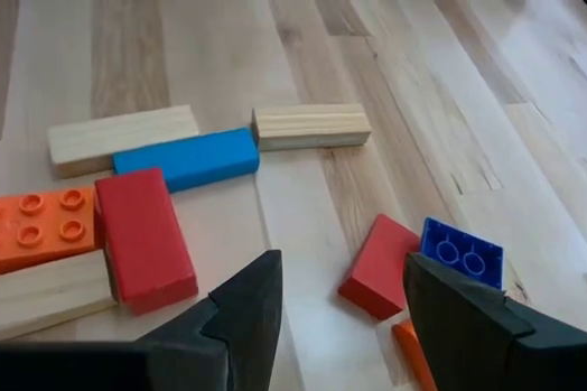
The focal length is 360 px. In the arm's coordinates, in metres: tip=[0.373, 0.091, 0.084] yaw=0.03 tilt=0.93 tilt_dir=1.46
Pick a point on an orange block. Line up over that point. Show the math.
Orange block: at (12, 233)
Going straight down, the gripper lands at: (301, 332)
Gap right in the image: about -0.131 m
Gap up in the image: about 0.030 m
Image right, in the arm's axes = (cos(yaw), sin(yaw)) = (cos(0.03), sin(0.03)) = (1.000, 0.030)
Image up, in the arm's axes = (-sin(yaw), cos(yaw)) = (-0.030, 1.000)
Move = gap right * image right + gap up * image up = -0.131 * (1.000, 0.030) + 0.030 * (-0.030, 1.000) = (-0.132, 0.026) m
Goal = tip + move = (0.373, 0.091) + (-0.132, 0.026) = (0.241, 0.117) m
Distance to move = sqrt((-0.132)^2 + 0.026^2) = 0.135 m
Lined up already (within 0.02 m)? 0.135 >= 0.02, so no
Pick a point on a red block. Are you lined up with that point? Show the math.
Red block: at (155, 276)
Going straight down, the gripper lands at: (301, 332)
Gap right in the image: about -0.067 m
Gap up in the image: about 0.013 m
Image right, in the arm's axes = (cos(yaw), sin(yaw)) = (cos(0.03), sin(0.03)) = (1.000, 0.030)
Image up, in the arm's axes = (-sin(yaw), cos(yaw)) = (-0.030, 1.000)
Move = gap right * image right + gap up * image up = -0.067 * (1.000, 0.030) + 0.013 * (-0.030, 1.000) = (-0.067, 0.011) m
Goal = tip + move = (0.373, 0.091) + (-0.067, 0.011) = (0.306, 0.102) m
Distance to move = sqrt((-0.067)^2 + 0.011^2) = 0.068 m
Lined up (within 0.02 m)? 0.068 >= 0.02, so no
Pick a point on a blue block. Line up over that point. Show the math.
Blue block: at (199, 160)
Going straight down, the gripper lands at: (301, 332)
Gap right in the image: about -0.060 m
Gap up in the image: about 0.085 m
Image right, in the arm's axes = (cos(yaw), sin(yaw)) = (cos(0.03), sin(0.03)) = (1.000, 0.030)
Image up, in the arm's axes = (-sin(yaw), cos(yaw)) = (-0.030, 1.000)
Move = gap right * image right + gap up * image up = -0.060 * (1.000, 0.030) + 0.085 * (-0.030, 1.000) = (-0.063, 0.083) m
Goal = tip + move = (0.373, 0.091) + (-0.063, 0.083) = (0.310, 0.174) m
Distance to move = sqrt((-0.063)^2 + 0.083^2) = 0.104 m
Lined up already (within 0.02 m)? 0.104 >= 0.02, so no
